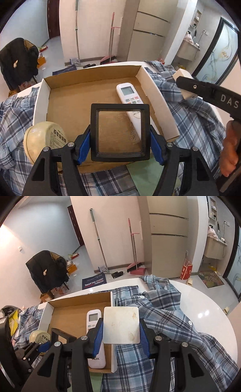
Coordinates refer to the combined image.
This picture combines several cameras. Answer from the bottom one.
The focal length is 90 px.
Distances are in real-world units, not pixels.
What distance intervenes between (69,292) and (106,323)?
166.6 cm

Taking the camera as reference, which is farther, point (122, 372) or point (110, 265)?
point (110, 265)

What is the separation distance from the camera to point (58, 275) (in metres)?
1.131

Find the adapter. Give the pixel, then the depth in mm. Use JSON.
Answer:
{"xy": [121, 325], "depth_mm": 107}

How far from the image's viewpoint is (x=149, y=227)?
2.520ft

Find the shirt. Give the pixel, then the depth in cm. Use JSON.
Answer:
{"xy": [158, 324], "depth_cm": 15.8}

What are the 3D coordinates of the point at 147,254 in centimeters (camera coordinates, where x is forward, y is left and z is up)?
(118.5, -39.0, 60.5)

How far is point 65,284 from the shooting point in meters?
1.471

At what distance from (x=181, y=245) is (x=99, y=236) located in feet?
3.782

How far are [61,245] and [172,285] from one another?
323.8cm

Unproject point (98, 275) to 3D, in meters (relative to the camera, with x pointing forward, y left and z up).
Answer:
(1.605, 0.397, 0.381)

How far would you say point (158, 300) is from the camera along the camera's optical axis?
0.716 feet

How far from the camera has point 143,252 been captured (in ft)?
4.563

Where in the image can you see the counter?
(203, 310)

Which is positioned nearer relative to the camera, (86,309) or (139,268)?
(86,309)

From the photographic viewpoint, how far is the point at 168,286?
0.732 ft

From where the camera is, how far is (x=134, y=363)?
0.153 m

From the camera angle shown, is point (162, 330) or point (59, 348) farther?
point (162, 330)

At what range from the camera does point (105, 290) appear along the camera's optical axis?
0.304 m

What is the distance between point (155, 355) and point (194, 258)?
1.623 metres
